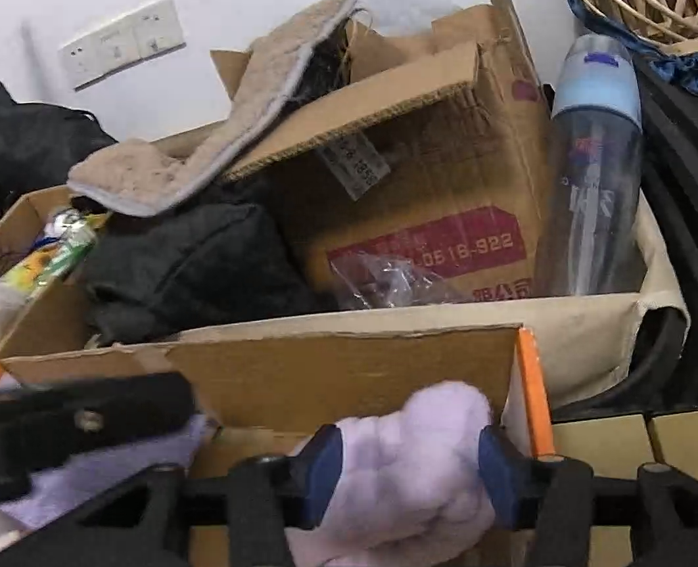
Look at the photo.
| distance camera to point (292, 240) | 40.2 centimetres |
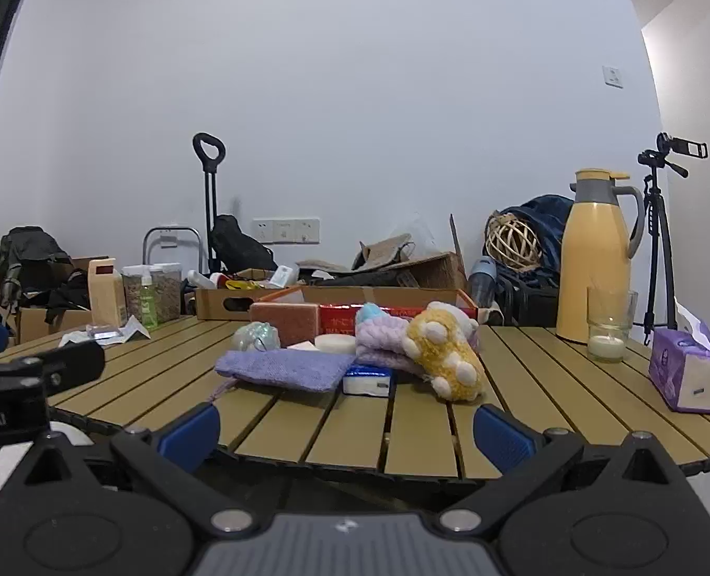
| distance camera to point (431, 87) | 123.8 centimetres |
